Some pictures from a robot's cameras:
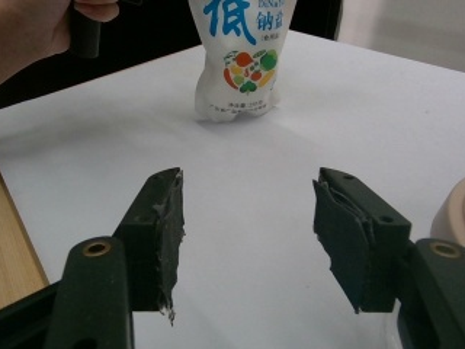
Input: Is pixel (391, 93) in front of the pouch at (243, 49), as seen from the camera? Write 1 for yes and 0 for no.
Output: 0
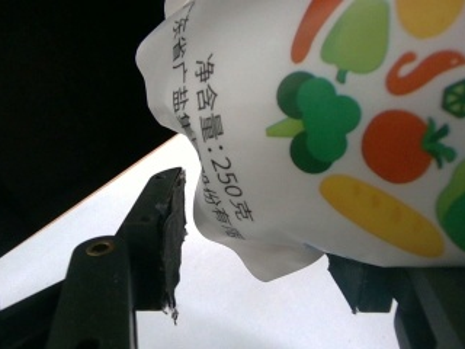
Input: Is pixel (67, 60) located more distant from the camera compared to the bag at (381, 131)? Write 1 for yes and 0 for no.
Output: 1
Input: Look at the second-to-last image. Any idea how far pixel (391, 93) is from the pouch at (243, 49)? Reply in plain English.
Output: The straight-line distance between pixel (391, 93) and the pouch at (243, 49) is 20.1 centimeters.
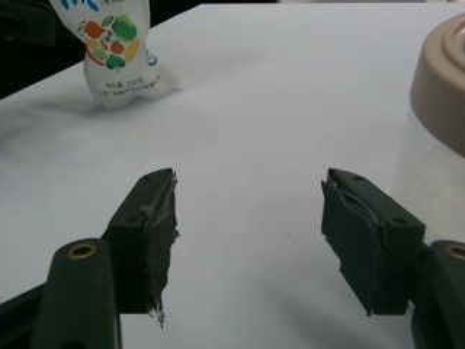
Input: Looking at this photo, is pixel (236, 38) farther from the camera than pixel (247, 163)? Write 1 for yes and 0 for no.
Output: 1
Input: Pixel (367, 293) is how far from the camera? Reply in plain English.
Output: Relative to the camera, pixel (367, 293) sits at a depth of 7.8 centimeters.
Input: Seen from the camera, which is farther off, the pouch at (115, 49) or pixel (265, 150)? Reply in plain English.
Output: Comparing pixel (265, 150) and the pouch at (115, 49), the more distant object is the pouch at (115, 49).
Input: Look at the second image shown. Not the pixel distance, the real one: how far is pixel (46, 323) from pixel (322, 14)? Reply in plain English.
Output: The Euclidean distance from pixel (46, 323) to pixel (322, 14) measures 8.0 centimeters.
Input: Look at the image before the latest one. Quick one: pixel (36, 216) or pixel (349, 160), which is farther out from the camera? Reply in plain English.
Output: Given pixel (349, 160) and pixel (36, 216), the farther one from the lens is pixel (36, 216).
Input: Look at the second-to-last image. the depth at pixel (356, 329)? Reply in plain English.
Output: Pixel (356, 329) sits 16.9 centimeters from the camera.
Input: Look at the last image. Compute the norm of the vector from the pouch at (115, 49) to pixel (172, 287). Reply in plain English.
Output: The Euclidean distance from the pouch at (115, 49) to pixel (172, 287) measures 20.1 centimeters.
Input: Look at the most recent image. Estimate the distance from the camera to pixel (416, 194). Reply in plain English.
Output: In camera coordinates, pixel (416, 194) has a depth of 10.7 centimeters.
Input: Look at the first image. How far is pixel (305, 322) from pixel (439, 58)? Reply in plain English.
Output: From pixel (305, 322) to pixel (439, 58) it is 167.4 centimeters.
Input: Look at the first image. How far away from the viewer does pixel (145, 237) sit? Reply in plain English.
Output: From where the picture was taken, pixel (145, 237) is about 7.2 centimeters away.
